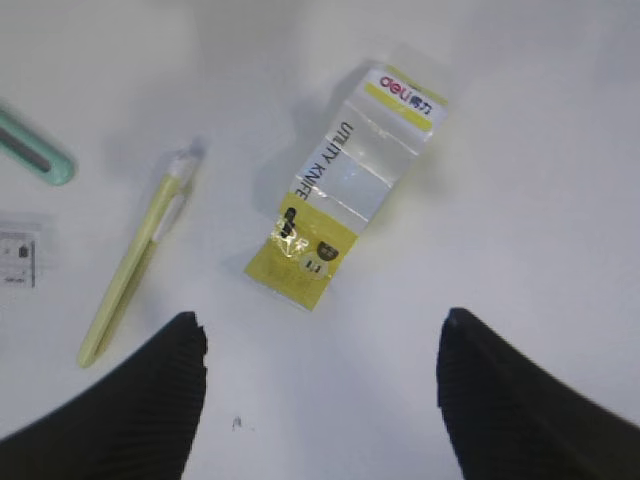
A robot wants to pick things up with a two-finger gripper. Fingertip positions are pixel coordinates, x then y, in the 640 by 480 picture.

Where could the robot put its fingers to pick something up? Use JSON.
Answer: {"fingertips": [[274, 303], [305, 243]]}

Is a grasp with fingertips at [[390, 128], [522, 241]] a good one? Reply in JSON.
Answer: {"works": false, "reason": "finger_hits_object"}

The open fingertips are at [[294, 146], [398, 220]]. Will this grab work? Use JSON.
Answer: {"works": true}

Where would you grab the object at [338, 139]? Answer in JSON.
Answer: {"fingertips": [[306, 126], [413, 200]]}

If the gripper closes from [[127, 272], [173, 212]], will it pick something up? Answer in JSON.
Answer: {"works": false, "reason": "too_narrow"}

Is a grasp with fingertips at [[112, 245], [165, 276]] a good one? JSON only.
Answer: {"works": true}

